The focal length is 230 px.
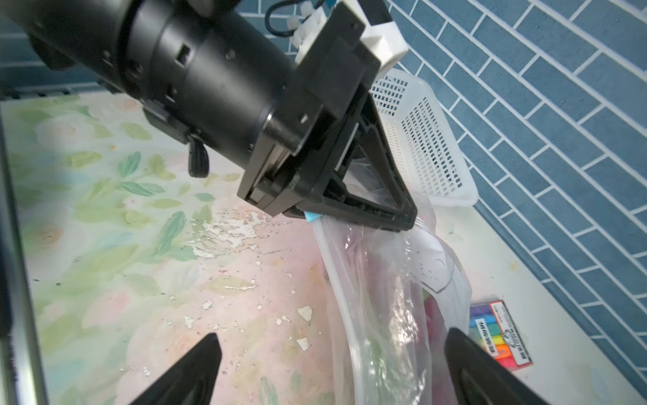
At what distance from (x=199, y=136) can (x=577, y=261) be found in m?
0.657

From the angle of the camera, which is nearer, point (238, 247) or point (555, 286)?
point (238, 247)

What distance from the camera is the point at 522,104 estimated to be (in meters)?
0.439

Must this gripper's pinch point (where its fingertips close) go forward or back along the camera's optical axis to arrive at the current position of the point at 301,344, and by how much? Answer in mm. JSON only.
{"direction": "forward", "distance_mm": 202}

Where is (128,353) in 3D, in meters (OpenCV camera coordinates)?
(-0.215, 0.144, 0.246)

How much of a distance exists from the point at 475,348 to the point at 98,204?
43.1 centimetres

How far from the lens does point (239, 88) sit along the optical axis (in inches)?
3.67

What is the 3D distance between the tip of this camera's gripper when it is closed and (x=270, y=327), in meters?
0.234

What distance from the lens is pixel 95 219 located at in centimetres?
29.8

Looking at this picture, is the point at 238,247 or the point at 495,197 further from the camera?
the point at 495,197

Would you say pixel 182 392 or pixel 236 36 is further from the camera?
pixel 236 36

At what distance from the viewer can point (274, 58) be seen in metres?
0.098

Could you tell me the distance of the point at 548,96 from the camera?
1.341ft

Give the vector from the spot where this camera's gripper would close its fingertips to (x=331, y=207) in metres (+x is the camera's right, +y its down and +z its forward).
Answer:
(0.002, -0.052, 0.019)

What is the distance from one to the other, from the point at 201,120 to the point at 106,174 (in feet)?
1.152

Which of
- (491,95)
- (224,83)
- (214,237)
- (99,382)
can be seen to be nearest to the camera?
(224,83)

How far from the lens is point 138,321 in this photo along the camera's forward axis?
0.856 feet

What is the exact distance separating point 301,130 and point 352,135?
0.041 metres

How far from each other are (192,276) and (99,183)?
0.188 m

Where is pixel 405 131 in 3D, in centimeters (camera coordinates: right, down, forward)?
(20.2, -18.7, 58.0)

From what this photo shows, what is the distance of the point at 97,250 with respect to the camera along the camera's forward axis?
0.283m

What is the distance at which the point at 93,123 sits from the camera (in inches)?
14.28

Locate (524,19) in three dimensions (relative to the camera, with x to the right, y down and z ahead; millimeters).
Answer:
(346, -312, 398)

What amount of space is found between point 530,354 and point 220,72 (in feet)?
1.874

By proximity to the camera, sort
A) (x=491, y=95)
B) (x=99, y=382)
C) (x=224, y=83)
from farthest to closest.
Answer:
(x=491, y=95) > (x=99, y=382) > (x=224, y=83)

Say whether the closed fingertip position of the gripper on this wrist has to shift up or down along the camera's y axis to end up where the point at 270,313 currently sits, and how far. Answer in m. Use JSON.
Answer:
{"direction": "down", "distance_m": 0.078}

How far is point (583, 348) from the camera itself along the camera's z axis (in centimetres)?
43.1
